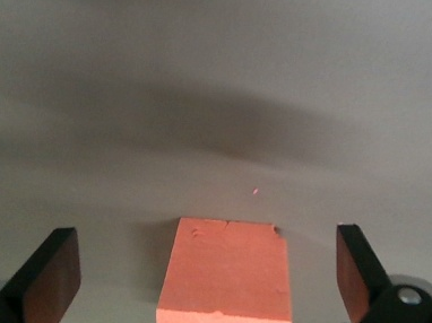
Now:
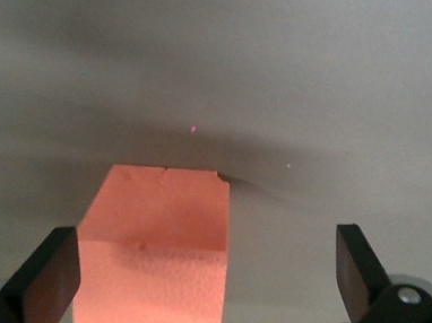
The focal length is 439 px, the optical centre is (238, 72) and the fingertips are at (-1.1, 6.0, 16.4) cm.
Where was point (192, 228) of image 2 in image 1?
[259, 294]
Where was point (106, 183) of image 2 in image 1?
[177, 241]
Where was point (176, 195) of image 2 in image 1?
[241, 255]
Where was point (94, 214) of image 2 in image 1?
[171, 279]
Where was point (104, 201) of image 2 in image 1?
[178, 263]
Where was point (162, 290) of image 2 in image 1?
out of view
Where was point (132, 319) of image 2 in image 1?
out of view
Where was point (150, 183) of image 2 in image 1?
[216, 240]
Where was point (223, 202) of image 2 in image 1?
[282, 262]
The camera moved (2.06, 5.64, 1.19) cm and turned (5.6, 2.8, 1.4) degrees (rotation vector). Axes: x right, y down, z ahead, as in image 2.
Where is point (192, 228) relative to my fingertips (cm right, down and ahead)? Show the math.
Same point in image 1: (259, 294)
Lens distortion: small
Without the rotation = (259, 294) rotated by (-5.6, -2.8, -1.4) degrees = (244, 350)
Parallax in y = 350 − 228 = 122 px
Pixels from centre = 350 − 72 = 278 px
Depth = (focal length × move down − pixels from centre × move ahead) / parallax = (439 × 5.64 − 278 × 1.19) / 122 = (2475.96 − 330.82) / 122 = 2145.14 / 122 = 17.6 cm
Right of the camera = (x − centre x) × depth / focal length = (192 − 238) × 17.6 / 439 = -1.8 cm
Down from the camera = (y − centre y) × depth / focal length = (228 − 72) × 17.6 / 439 = 6.3 cm
Offset = (right, down, depth) − fingertips = (-1.8, 6.3, 17.6) − (-1.1, 6.0, 16.4) = (-0.7, 0.3, 1.2) cm
Would closing now pinch that exact spot? maybe
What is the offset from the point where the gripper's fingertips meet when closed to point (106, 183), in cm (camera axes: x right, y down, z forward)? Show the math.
Same point in image 1: (177, 241)
Lens distortion: small
Without the rotation = (177, 241) rotated by (-5.6, -2.8, -1.4) degrees = (157, 296)
Parallax in y = 296 − 183 = 113 px
Pixels from centre = 296 − 72 = 224 px
Depth = (focal length × move down − pixels from centre × move ahead) / parallax = (439 × 5.64 − 224 × 1.19) / 113 = (2475.96 − 266.56) / 113 = 2209.4 / 113 = 19.6 cm
Right of the camera = (x − centre x) × depth / focal length = (106 − 238) × 19.6 / 439 = -5.9 cm
Down from the camera = (y − centre y) × depth / focal length = (183 − 72) × 19.6 / 439 = 5.0 cm
Offset = (right, down, depth) − fingertips = (-5.9, 5.0, 19.6) − (-1.1, 6.0, 16.4) = (-4.8, -1.0, 3.2) cm
Would closing now pinch that exact spot? no
